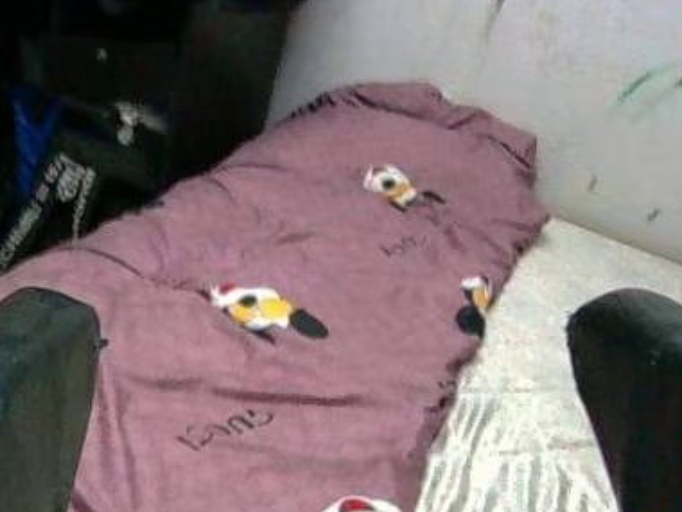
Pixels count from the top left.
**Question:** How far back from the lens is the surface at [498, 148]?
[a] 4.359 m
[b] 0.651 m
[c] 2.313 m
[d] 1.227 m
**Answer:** d

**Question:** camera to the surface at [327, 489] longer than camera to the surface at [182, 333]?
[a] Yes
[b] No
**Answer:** b

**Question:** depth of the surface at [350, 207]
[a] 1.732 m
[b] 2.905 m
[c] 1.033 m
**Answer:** c

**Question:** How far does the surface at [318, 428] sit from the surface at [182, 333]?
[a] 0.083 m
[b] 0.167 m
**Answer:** b

